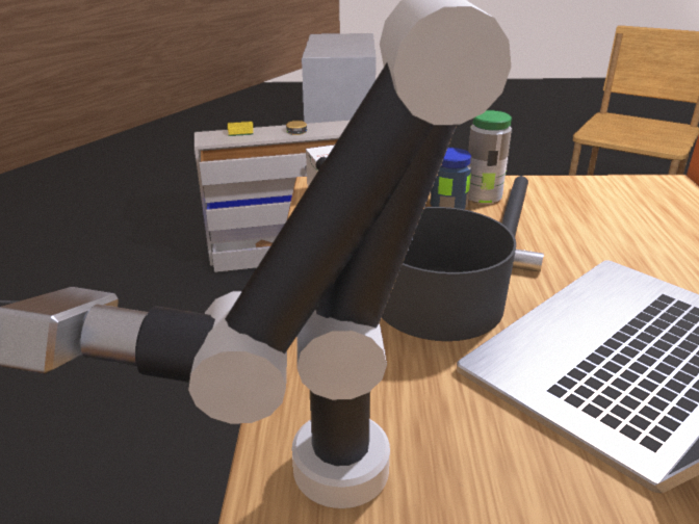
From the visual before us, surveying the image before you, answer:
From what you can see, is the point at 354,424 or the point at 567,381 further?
the point at 567,381

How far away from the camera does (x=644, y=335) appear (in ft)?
2.363

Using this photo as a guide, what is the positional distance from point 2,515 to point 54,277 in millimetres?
1232

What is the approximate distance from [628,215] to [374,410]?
612mm

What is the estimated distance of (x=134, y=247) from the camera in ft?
9.194

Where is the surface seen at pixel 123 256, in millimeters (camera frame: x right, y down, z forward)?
(-1024, -26, 2736)

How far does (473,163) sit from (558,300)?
0.324 m

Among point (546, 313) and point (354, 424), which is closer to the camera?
point (354, 424)

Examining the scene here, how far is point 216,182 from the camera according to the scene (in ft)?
7.634

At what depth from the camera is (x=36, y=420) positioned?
1.861 metres

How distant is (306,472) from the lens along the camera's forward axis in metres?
0.522

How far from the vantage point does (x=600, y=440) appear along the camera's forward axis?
584mm

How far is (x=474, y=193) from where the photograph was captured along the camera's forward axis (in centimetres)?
104.2

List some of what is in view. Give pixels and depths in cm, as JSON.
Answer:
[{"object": "pot", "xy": [451, 293], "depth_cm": 69.3}, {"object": "jar", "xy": [452, 180], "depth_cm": 98.7}, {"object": "laptop", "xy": [640, 374], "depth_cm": 66.3}]

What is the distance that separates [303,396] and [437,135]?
360 mm

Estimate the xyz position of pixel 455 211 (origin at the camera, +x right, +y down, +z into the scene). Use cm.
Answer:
(13.9, -6.7, 82.1)

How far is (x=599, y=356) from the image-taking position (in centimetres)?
68.8

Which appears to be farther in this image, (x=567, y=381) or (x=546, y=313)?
(x=546, y=313)
